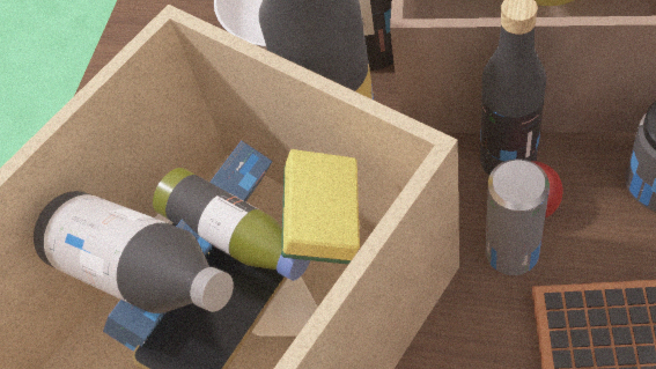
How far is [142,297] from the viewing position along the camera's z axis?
2.119ft

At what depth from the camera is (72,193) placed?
28.73 inches

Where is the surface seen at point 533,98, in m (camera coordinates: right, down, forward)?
(0.189, -0.079, 0.762)

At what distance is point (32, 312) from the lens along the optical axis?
78.7 cm

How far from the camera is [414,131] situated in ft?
2.158

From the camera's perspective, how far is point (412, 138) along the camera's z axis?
662 mm

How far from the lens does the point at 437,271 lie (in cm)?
76.9

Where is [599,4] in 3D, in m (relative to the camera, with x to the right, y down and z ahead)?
(0.327, -0.217, 0.985)

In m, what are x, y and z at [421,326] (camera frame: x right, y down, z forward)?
(0.090, 0.135, 0.805)

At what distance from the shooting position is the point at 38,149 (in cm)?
70.0

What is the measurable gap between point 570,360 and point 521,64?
0.884ft

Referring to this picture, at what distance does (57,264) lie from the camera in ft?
2.326

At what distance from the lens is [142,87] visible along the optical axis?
0.771 metres
